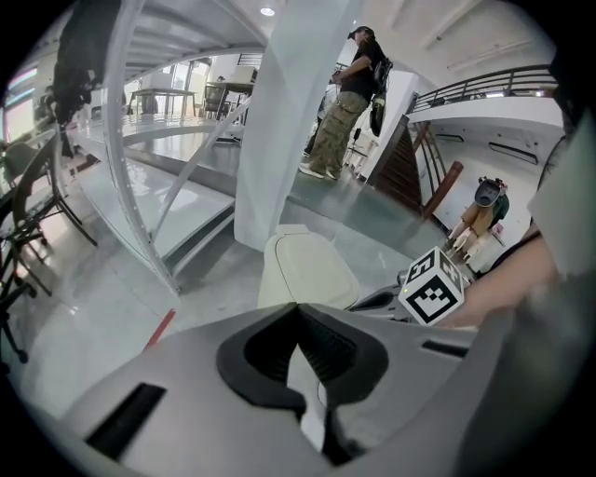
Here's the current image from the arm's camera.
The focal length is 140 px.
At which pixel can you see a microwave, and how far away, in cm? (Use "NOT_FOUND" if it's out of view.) NOT_FOUND
What's the camera depth reading for the spot at 185,171? Approximately 36.1 cm
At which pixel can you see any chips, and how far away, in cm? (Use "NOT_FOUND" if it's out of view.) NOT_FOUND
Depth estimate for the white column @ 290,122, please. (Use "NOT_FOUND" if it's out of view.) Approximately 41.7 cm
